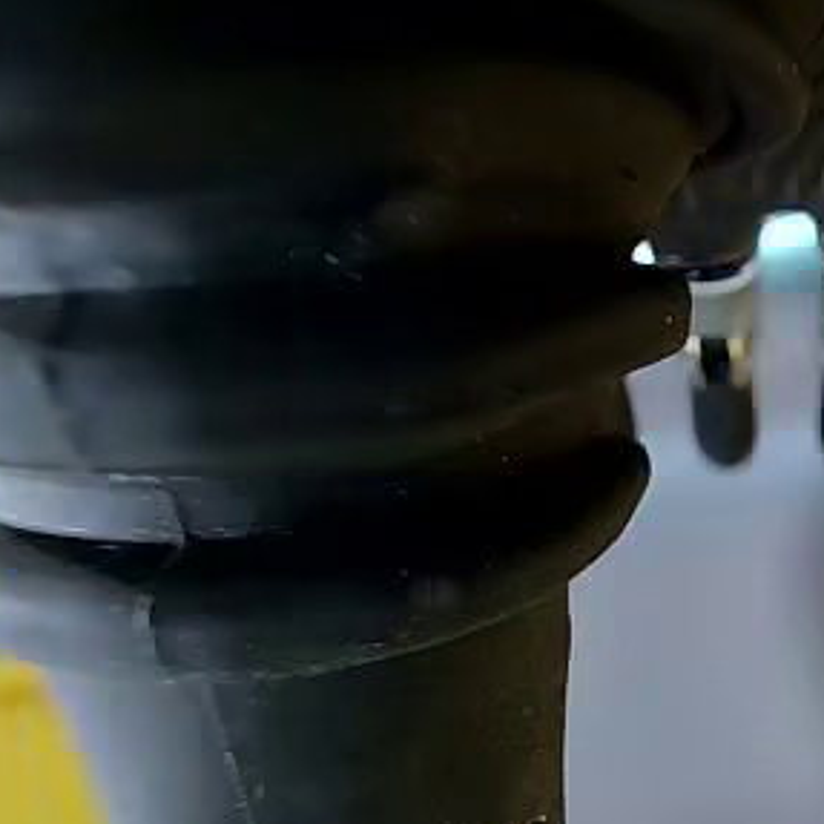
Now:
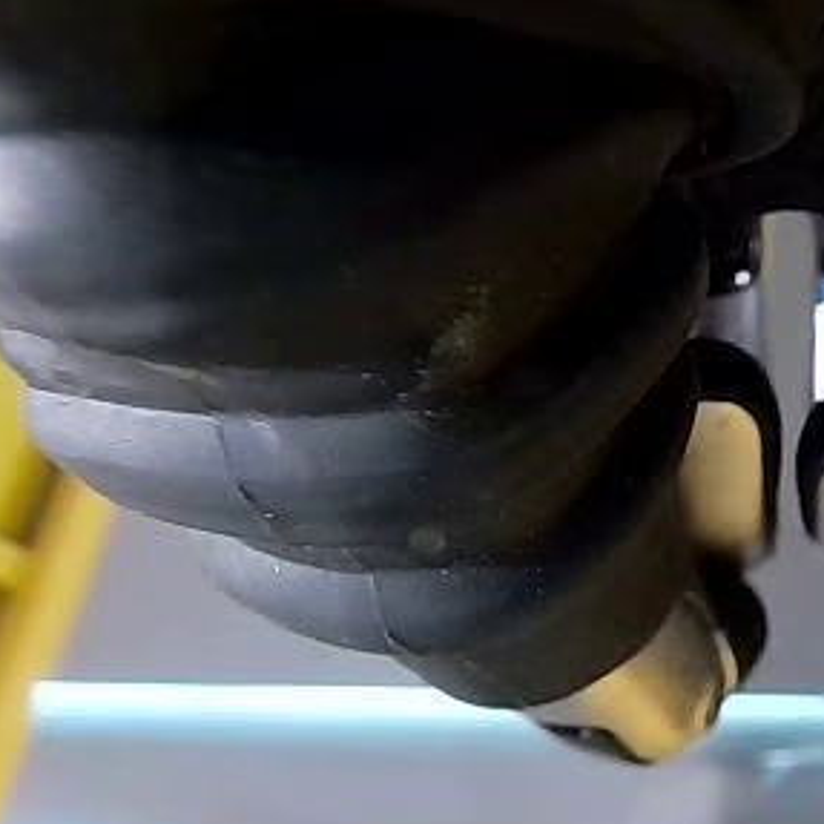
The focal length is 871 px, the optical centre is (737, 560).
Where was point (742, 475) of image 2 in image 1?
moved
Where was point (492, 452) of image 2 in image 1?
on the gripper
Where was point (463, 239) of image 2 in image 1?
on the gripper
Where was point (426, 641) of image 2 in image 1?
on the gripper
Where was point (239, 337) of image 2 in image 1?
on the gripper
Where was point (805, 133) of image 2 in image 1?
on the gripper
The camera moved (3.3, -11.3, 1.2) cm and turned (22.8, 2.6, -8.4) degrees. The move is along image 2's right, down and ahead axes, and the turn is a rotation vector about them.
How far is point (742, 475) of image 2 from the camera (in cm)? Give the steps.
In image 1: it moved, so can't triangulate
Estimated depth ≈ 11.4 cm
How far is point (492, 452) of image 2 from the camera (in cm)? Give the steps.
In image 1: it moves with the camera, so can't triangulate
Estimated depth ≈ 6.2 cm
